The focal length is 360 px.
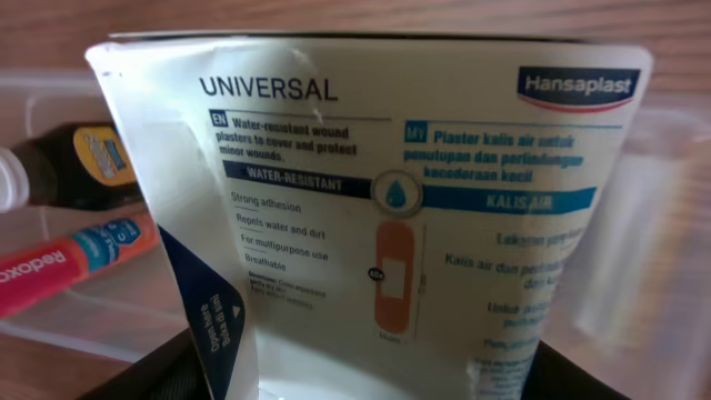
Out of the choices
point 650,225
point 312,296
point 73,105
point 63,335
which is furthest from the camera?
point 63,335

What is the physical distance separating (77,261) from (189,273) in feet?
0.56

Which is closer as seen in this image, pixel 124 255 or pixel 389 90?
pixel 389 90

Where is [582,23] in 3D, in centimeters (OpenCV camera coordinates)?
(12.2, -9.2, 18.9)

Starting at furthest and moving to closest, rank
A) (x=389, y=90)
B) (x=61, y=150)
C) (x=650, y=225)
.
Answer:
(x=650, y=225), (x=61, y=150), (x=389, y=90)

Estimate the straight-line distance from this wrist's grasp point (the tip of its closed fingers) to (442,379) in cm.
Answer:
2.9

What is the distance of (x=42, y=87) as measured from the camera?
268 millimetres

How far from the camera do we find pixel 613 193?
20.3 centimetres

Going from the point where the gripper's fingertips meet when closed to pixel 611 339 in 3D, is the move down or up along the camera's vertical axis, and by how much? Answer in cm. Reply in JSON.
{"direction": "down", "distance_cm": 5.2}

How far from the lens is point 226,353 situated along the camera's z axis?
0.257 feet

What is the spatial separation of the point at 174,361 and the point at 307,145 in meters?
0.05

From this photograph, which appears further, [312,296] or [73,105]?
[73,105]

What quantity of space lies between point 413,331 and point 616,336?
0.22m

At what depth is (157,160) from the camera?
0.06 m

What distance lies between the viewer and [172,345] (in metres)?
0.07

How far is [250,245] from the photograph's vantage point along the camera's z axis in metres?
0.07

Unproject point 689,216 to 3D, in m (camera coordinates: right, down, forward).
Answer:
(0.186, 0.010, 0.197)

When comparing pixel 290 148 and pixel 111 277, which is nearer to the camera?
pixel 290 148

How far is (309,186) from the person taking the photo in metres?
0.06

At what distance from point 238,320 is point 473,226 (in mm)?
54

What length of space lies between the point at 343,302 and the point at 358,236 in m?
0.02

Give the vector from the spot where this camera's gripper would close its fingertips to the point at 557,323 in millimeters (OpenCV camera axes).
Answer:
(130, 44, 131)

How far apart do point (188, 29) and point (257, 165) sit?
22.2 cm

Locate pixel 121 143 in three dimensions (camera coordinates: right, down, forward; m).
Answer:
(-0.135, -0.032, 0.210)

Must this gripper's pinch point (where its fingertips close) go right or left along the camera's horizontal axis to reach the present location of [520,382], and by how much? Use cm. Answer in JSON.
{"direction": "right", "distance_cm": 3.2}

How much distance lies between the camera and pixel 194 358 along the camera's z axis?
2.88 inches

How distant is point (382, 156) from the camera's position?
2.21 inches
